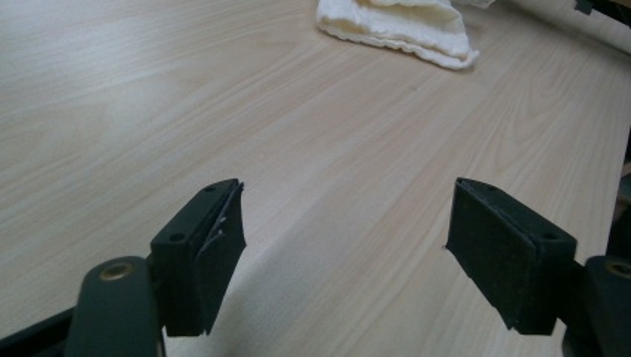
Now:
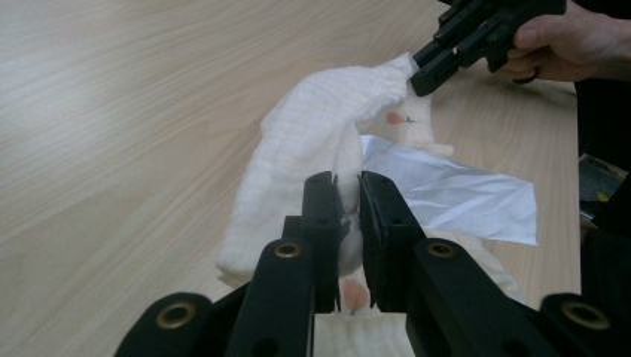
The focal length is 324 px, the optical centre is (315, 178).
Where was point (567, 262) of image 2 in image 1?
[601, 207]
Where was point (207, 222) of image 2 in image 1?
[259, 109]
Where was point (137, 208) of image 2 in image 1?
[199, 88]
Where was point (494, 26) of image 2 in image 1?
out of view
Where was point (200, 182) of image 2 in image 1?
[255, 77]
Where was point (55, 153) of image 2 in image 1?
[132, 35]
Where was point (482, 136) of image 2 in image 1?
[531, 88]
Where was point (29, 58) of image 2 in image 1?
out of view
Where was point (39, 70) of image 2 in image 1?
out of view
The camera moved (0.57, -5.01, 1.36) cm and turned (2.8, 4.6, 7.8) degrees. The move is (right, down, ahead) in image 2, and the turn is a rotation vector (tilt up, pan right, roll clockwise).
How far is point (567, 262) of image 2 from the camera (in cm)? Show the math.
Match in image 1: (601, 207)
Lens distortion: small
Corrected for the turn = (601, 207) rotated by (-2.8, -4.6, -7.8) degrees = (561, 186)
Disparity in y = 186 − 262 = -76 px
Pixels from centre = 186 − 178 = 8 px
Depth = (focal length × move down − pixels from centre × move ahead) / disparity = (324 × (-5.01) − 8 × 1.36) / (-76) = (-1623.24 − 10.88) / (-76) = -1634.12 / (-76) = 21.5 cm
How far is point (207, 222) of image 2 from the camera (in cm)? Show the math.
Match in image 1: (259, 109)
Lens distortion: small
Corrected for the turn = (259, 109) rotated by (-2.8, -4.6, -7.8) degrees = (225, 134)
Disparity in y = 134 − 222 = -88 px
Pixels from centre = 134 − 178 = -44 px
Depth = (focal length × move down − pixels from centre × move ahead) / disparity = (324 × (-5.01) − (-44) × 1.36) / (-88) = (-1623.24 − (-59.84)) / (-88) = -1563.4 / (-88) = 17.8 cm
